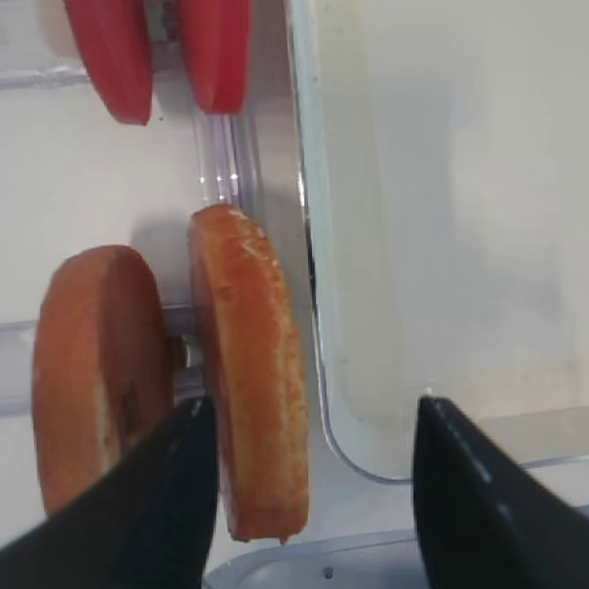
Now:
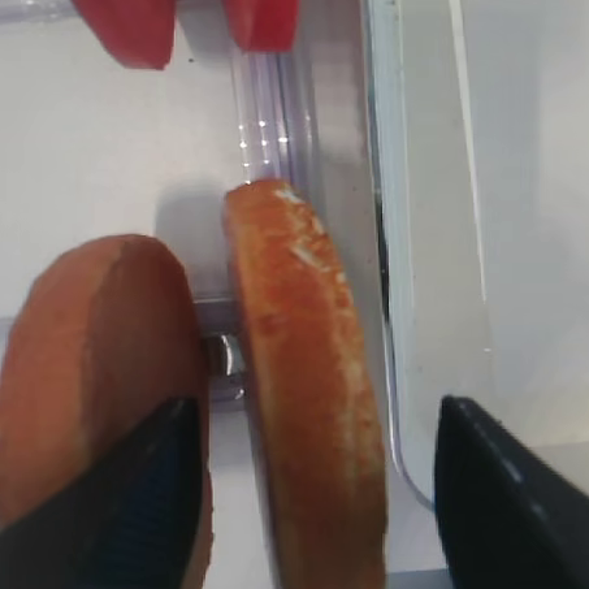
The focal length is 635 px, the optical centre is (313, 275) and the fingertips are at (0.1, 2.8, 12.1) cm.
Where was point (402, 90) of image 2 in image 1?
[325, 143]
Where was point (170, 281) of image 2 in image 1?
[147, 285]
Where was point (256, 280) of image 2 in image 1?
[216, 265]
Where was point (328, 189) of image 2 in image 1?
[268, 217]
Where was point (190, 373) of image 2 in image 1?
[160, 362]
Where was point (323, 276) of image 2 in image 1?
[263, 262]
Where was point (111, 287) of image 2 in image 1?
[111, 277]
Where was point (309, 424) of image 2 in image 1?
[254, 356]
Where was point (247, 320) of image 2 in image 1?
[210, 291]
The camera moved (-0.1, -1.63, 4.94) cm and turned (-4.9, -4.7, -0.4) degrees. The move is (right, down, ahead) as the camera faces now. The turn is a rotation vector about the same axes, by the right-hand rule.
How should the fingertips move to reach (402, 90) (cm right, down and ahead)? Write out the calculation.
Match in image 1: (325, 143)
Lens distortion: small
With the camera's turn undone = (325, 143) rotated by (4.9, 4.7, 0.4) degrees = (379, 85)
Parallax in x = 379 − 402 = -23 px
Pixels from centre = 379 − 313 = 66 px
Depth = (focal length × move right − pixels from centre × move ahead) / parallax = (635 × (-0.1) − 66 × 4.94) / (-23) = (-63.5 − 326.04) / (-23) = -389.54 / (-23) = 16.9 cm
Right of the camera = (x − centre x) × depth / focal length = (402 − 313) × 16.9 / 635 = 2.4 cm
Down from the camera = (y − centre y) × depth / focal length = (90 − 275) × 16.9 / 635 = -4.9 cm
Offset = (right, down, depth) − fingertips = (2.4, -4.9, 16.9) − (0.1, 2.8, 12.1) = (2.3, -7.7, 4.8) cm
Between the fingers? no
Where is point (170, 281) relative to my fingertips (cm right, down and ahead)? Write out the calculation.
Match in image 1: (147, 285)
Lens distortion: small
With the camera's turn undone = (147, 285) rotated by (4.9, 4.7, 0.4) degrees = (201, 230)
Parallax in y = 230 − 281 = -51 px
Pixels from centre = 230 − 275 = -45 px
Depth = (focal length × move down − pixels from centre × move ahead) / parallax = (635 × (-1.63) − (-45) × 4.94) / (-51) = (-1035.05 − (-222.3)) / (-51) = -812.75 / (-51) = 15.9 cm
Right of the camera = (x − centre x) × depth / focal length = (170 − 313) × 15.9 / 635 = -3.6 cm
Down from the camera = (y − centre y) × depth / focal length = (281 − 275) × 15.9 / 635 = 0.2 cm
Offset = (right, down, depth) − fingertips = (-3.6, 0.2, 15.9) − (0.1, 2.8, 12.1) = (-3.7, -2.6, 3.8) cm
Between the fingers? no
